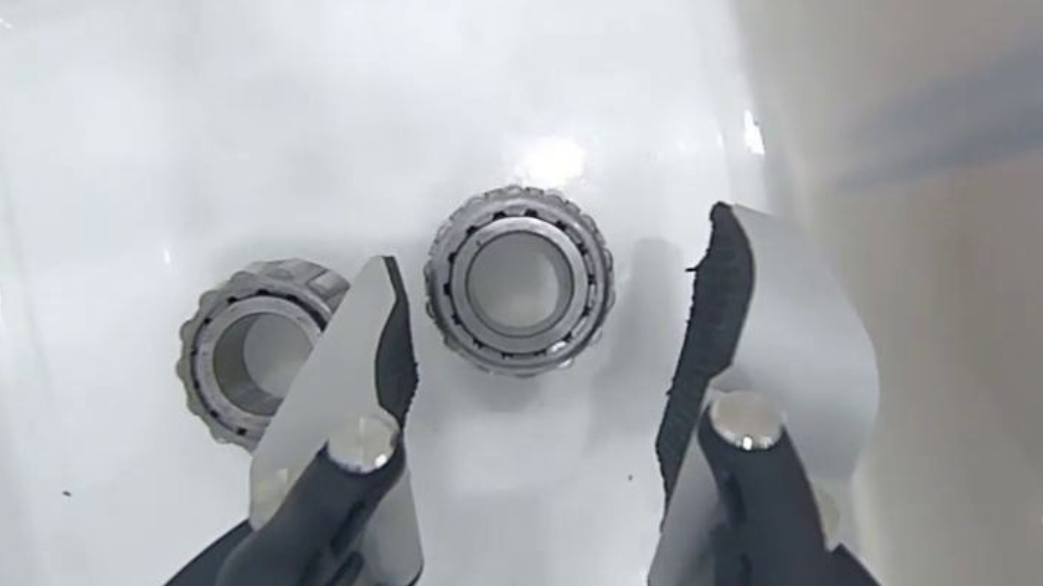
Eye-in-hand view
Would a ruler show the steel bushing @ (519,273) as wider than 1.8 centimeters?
yes
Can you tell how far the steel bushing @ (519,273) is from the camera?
14.0 centimeters
